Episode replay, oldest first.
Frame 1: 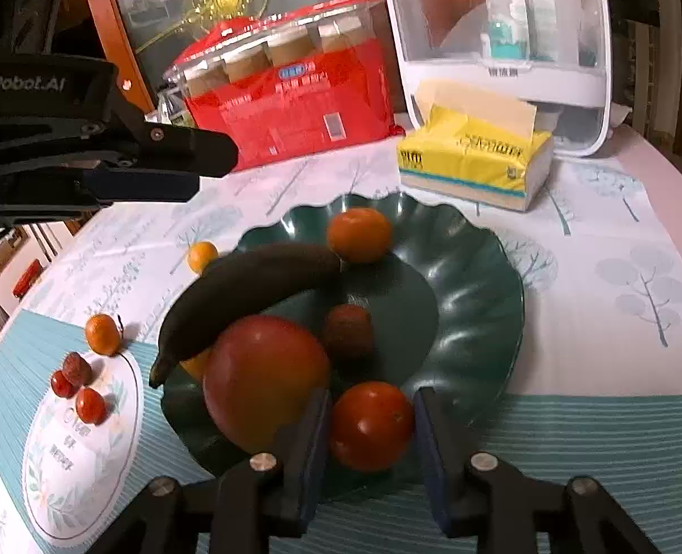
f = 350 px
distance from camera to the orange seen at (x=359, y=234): 9.4 inches.
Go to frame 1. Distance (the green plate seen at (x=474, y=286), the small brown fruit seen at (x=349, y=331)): 3.3 inches.
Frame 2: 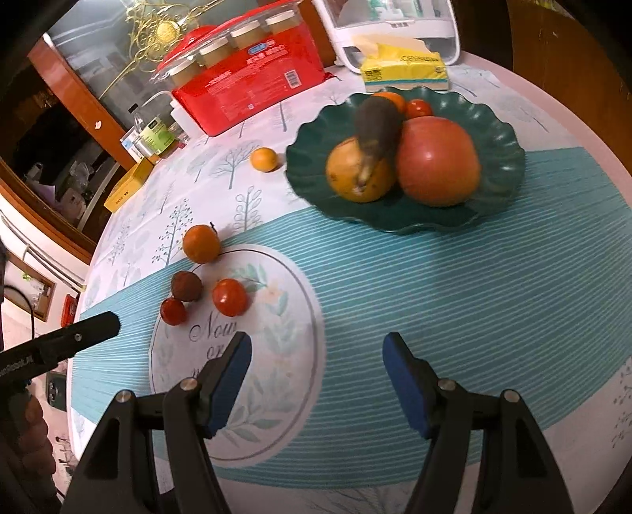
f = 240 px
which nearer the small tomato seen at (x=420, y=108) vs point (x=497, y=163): Point (x=497, y=163).
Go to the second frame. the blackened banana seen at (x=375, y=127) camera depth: 5.0 inches.
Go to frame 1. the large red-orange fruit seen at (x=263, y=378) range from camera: 5.2 inches.
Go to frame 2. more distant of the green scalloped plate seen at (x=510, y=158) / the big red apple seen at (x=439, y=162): The green scalloped plate.
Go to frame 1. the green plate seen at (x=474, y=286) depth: 8.0 inches.
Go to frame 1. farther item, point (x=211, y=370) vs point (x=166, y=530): Point (x=211, y=370).
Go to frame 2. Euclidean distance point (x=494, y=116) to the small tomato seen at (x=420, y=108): 3.4 inches.
